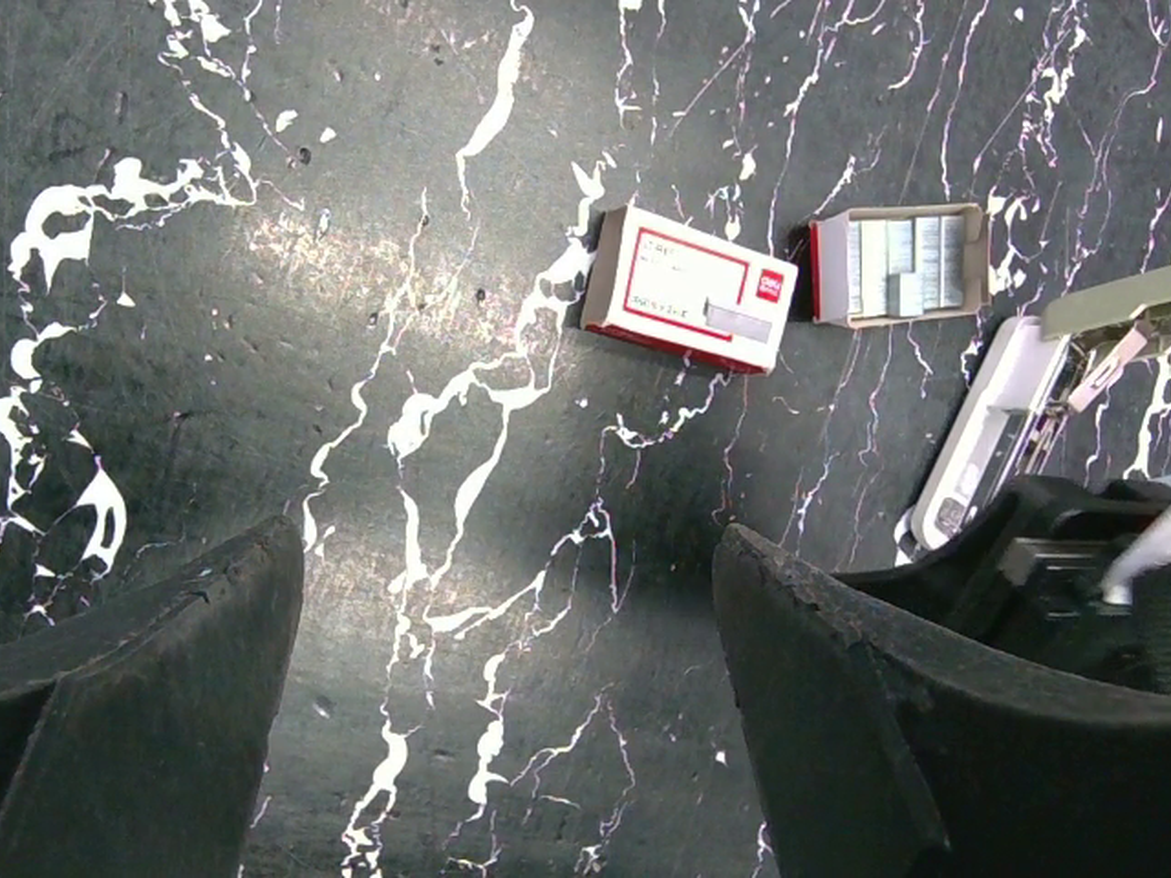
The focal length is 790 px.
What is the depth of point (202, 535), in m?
0.222
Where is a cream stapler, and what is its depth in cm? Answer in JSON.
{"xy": [987, 439], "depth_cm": 31.5}
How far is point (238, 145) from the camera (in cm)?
21.2
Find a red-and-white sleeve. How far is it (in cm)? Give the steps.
Pixel: (690, 289)
Edges: (673, 350), (704, 235)
Apparent size = √((704 - 673)² + (350 - 235)²) = 119 px
True size ≈ 3.8 cm
Depth = focal length · true size / apparent size = 790 · 3.8 / 119 = 25.2 cm
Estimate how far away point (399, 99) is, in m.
0.227
